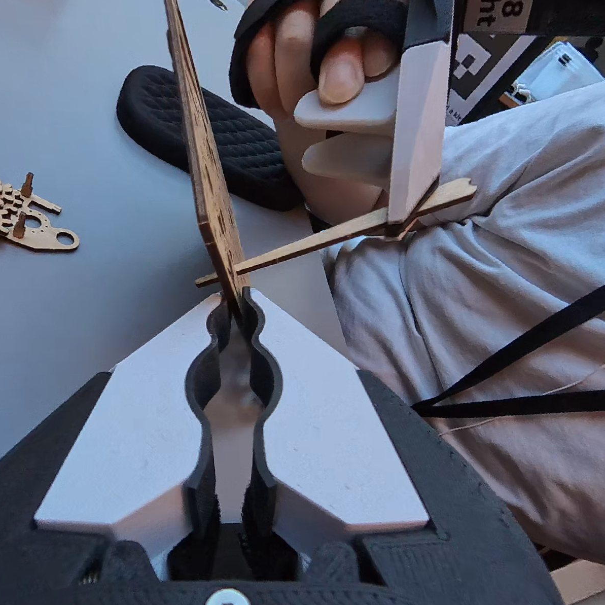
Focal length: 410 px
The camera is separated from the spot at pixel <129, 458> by 2.7 inches.
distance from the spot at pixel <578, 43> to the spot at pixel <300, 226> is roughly 236.2 inches
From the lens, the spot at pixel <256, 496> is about 2.9 inches away.
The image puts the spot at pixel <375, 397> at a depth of 3.5 inches.
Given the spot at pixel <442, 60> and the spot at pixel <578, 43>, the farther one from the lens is the spot at pixel <578, 43>.
